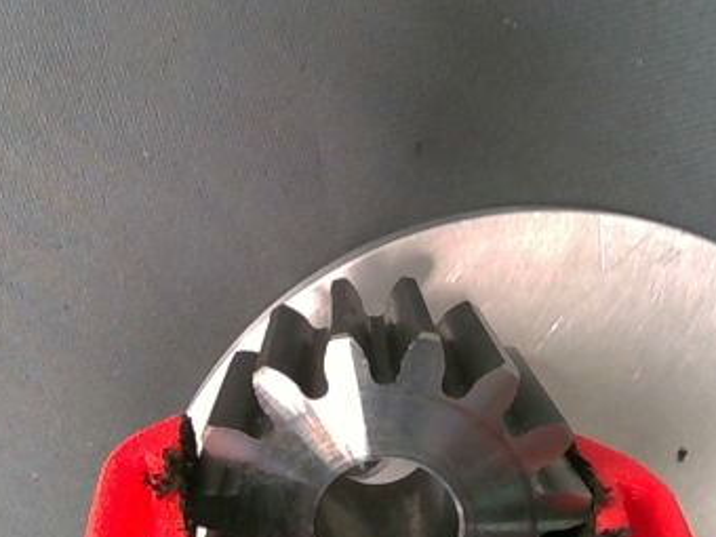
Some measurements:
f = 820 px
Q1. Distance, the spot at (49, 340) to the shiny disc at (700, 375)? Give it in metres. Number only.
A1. 0.107

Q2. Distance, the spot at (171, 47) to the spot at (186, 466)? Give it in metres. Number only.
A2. 0.069

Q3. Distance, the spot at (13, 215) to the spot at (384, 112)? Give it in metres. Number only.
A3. 0.062

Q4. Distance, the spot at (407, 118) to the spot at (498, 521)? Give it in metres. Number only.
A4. 0.068

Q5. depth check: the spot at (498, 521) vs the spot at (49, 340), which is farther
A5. spot at (49, 340)

